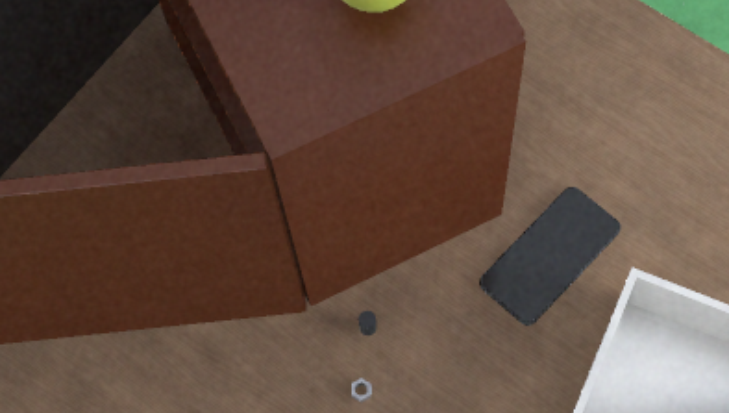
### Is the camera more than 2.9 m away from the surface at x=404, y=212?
no

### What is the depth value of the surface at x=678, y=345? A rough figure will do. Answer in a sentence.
I'd estimate 1.3 m.

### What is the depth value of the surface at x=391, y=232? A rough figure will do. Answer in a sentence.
The depth is 1.2 m.

